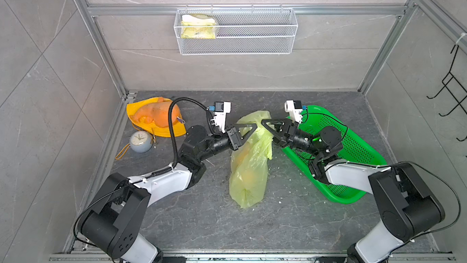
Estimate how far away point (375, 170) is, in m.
0.547
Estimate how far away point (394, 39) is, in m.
1.015
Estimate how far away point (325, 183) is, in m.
0.698
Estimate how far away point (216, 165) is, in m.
0.978
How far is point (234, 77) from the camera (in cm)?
120.3
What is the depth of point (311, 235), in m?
0.818
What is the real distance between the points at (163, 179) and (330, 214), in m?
0.612
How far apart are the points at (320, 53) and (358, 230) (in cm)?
70.4
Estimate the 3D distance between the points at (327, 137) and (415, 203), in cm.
23.6
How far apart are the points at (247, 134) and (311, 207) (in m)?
0.375
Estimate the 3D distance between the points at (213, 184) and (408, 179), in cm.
61.7
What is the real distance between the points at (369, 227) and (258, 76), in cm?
74.3
